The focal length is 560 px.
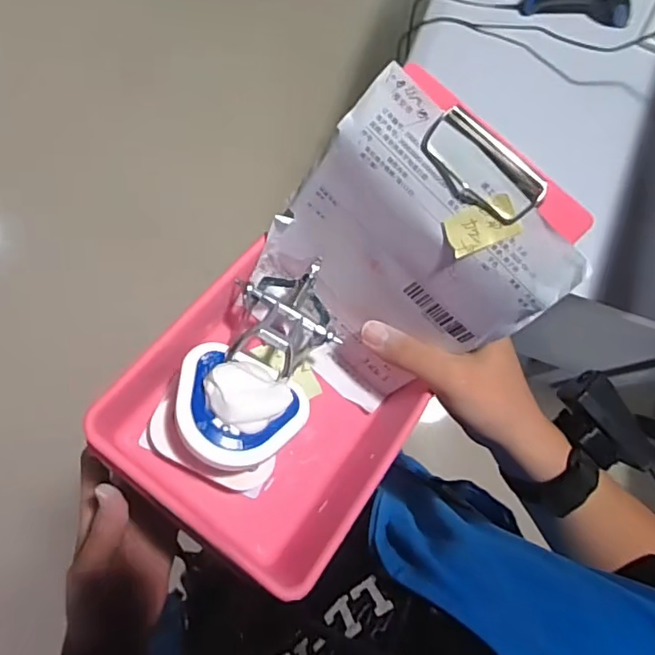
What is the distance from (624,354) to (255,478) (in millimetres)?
1161

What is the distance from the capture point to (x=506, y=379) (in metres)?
0.363

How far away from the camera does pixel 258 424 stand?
316mm

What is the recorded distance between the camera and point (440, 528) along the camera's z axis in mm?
406

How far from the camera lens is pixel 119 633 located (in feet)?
1.322

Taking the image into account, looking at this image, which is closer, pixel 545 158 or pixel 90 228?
pixel 545 158

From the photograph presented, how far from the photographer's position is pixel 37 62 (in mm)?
1490

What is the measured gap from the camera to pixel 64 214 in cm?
164.7

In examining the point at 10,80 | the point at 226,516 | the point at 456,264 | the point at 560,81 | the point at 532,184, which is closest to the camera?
the point at 532,184

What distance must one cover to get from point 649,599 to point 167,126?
1.680 m

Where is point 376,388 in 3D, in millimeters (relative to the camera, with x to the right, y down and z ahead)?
(37, 46, 415)

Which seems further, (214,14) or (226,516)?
(214,14)

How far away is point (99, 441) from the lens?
0.971 ft

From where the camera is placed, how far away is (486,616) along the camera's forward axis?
0.916 ft

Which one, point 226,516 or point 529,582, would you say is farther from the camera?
point 226,516

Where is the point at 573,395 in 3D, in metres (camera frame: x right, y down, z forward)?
(0.171, 0.048, 0.387)

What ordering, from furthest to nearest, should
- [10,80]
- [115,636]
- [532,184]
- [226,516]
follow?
1. [10,80]
2. [115,636]
3. [226,516]
4. [532,184]

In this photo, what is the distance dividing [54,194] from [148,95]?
395 millimetres

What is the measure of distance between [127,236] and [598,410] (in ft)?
5.313

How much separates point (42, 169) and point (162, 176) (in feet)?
1.078

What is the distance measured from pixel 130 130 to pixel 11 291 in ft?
1.942

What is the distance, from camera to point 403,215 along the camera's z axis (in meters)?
0.306

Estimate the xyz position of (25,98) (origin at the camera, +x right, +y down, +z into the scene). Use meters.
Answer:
(-0.818, -0.619, 1.507)
